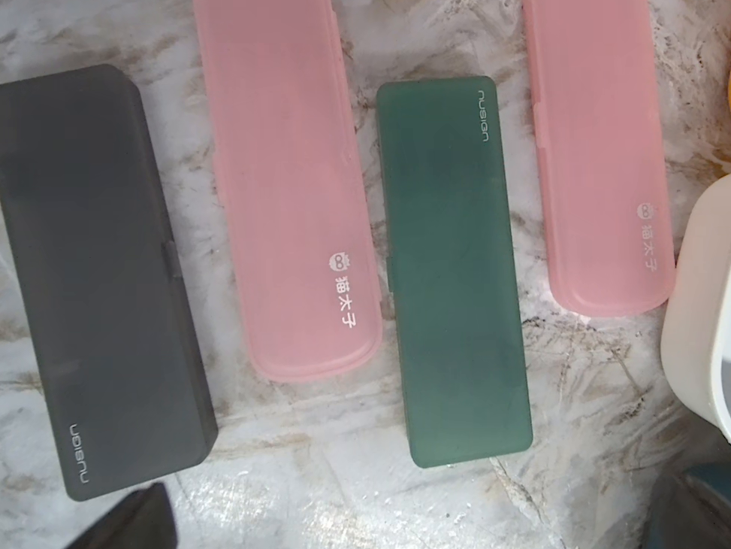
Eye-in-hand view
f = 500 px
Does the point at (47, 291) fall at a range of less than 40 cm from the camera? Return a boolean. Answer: true
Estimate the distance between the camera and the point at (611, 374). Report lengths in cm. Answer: Approximately 30.6 cm.
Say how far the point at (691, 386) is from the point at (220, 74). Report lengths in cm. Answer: Around 30.1 cm.
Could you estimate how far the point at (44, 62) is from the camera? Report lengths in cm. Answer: It's roughly 28.6 cm from the lens.
